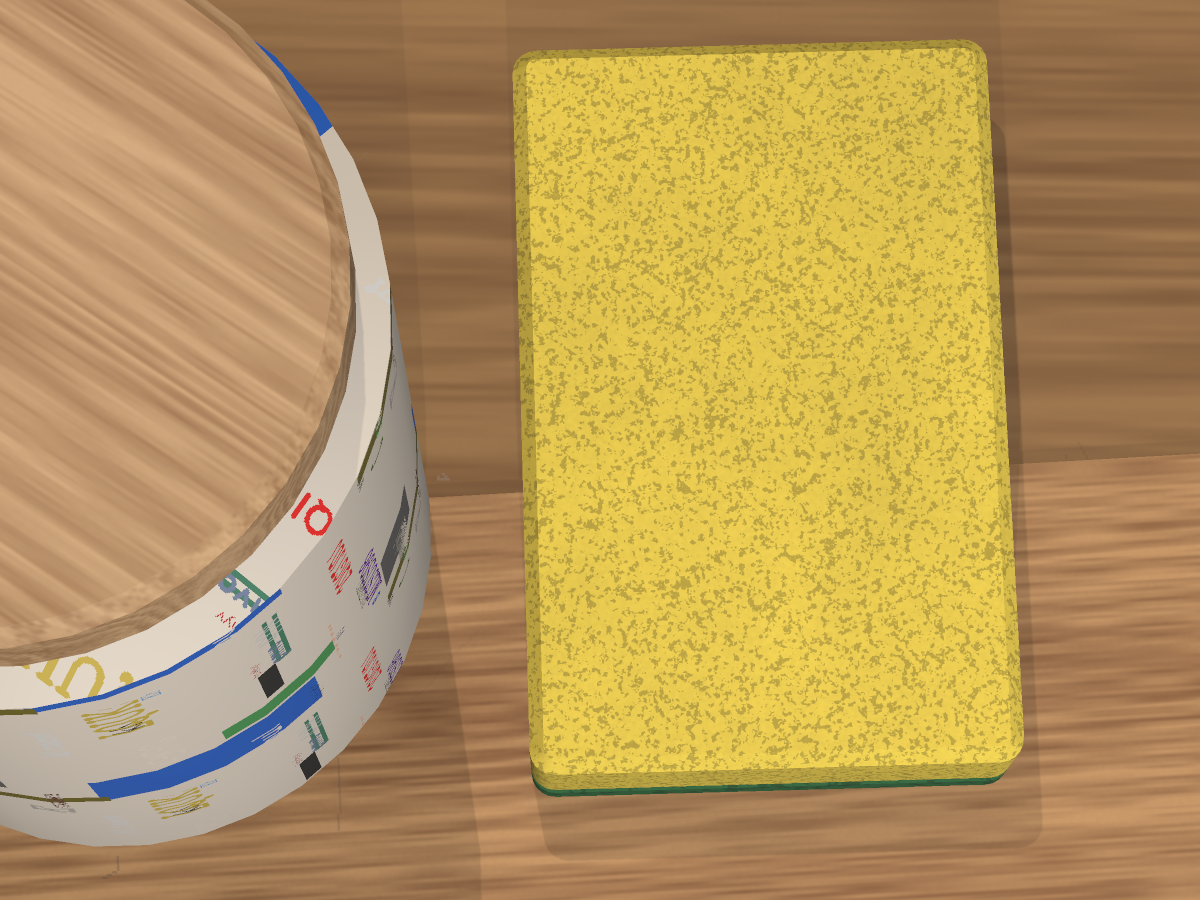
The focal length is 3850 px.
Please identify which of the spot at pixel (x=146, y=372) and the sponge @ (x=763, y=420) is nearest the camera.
the spot at pixel (x=146, y=372)
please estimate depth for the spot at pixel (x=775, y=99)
about 0.56 m
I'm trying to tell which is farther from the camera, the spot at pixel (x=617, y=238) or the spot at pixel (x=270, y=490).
the spot at pixel (x=617, y=238)
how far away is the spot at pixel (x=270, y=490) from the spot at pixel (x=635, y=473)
about 0.13 m
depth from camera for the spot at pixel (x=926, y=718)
about 0.53 m
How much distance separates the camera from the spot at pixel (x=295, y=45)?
about 0.58 m
